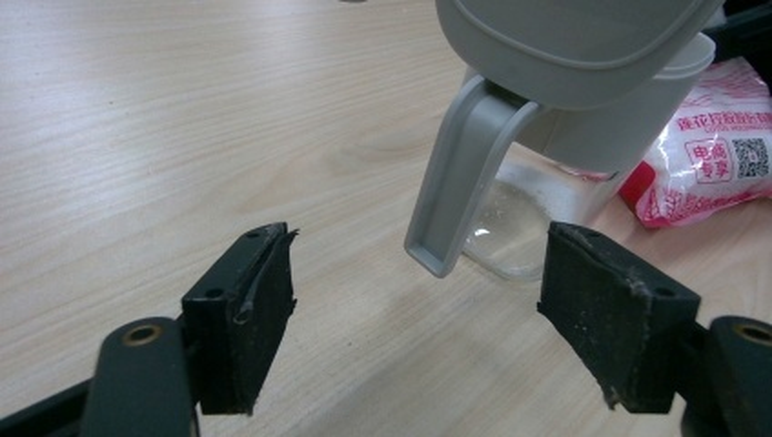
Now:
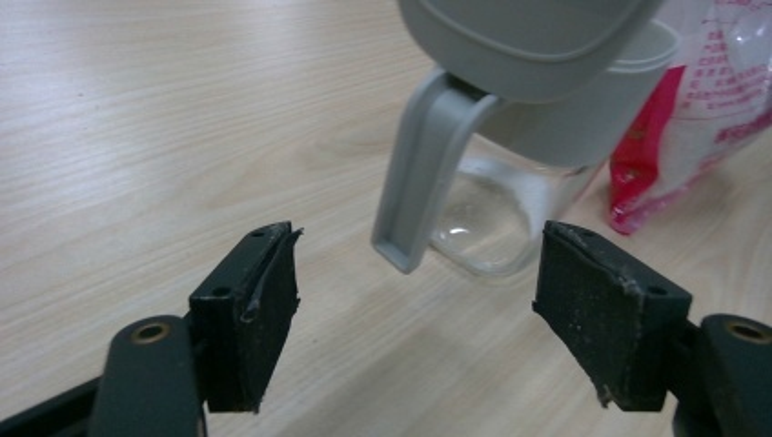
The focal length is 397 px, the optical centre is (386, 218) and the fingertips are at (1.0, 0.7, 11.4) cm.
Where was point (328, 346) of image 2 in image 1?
[363, 350]
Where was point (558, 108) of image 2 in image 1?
[596, 114]
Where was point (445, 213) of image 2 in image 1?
[478, 218]
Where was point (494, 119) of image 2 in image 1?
[532, 125]
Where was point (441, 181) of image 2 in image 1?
[481, 185]
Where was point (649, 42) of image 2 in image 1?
[690, 52]
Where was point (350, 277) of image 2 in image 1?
[381, 281]
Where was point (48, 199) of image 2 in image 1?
[86, 204]
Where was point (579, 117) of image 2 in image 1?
[618, 123]
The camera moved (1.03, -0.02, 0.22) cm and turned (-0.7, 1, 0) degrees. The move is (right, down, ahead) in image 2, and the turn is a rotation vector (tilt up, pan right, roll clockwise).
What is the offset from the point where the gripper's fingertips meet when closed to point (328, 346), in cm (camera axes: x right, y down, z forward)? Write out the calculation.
Same point in image 1: (363, 350)
Lens distortion: small
Corrected for the turn = (363, 350) rotated by (0.7, -1, 0) degrees = (356, 345)
Shift in x = 356 - 328 = 28 px
Pixels from centre = 356 - 386 = -30 px
Depth = (focal length · move right - pixels from centre · move ahead) / shift = (397 · 1.03 - (-30) · 0.22) / 28 = (408.91 - (-6.6)) / 28 = 415.51 / 28 = 14.8 cm
Right of the camera = (x - centre x) · depth / focal length = (328 - 386) · 14.8 / 397 = -2.2 cm
Down from the camera = (y - centre y) · depth / focal length = (346 - 218) · 14.8 / 397 = 4.8 cm
Offset = (right, down, depth) - fingertips = (-2.2, 4.8, 14.8) - (1.0, 0.7, 11.4) = (-3.2, 4.1, 3.4) cm
Would closing now pinch that exact spot? no
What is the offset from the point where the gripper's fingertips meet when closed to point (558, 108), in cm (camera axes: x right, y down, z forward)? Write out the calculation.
Same point in image 1: (596, 114)
Lens distortion: small
Corrected for the turn = (596, 114) rotated by (0.7, -1, 0) degrees = (588, 110)
Shift in x = 588 - 558 = 30 px
Pixels from centre = 588 - 386 = 202 px
Depth = (focal length · move right - pixels from centre · move ahead) / shift = (397 · 1.03 - 202 · 0.22) / 30 = (408.91 - 44.44) / 30 = 364.47 / 30 = 12.1 cm
Right of the camera = (x - centre x) · depth / focal length = (558 - 386) · 12.1 / 397 = 5.2 cm
Down from the camera = (y - centre y) · depth / focal length = (108 - 218) · 12.1 / 397 = -3.4 cm
Offset = (right, down, depth) - fingertips = (5.2, -3.4, 12.1) - (1.0, 0.7, 11.4) = (4.2, -4.1, 0.7) cm
Would closing now pinch that exact spot? no
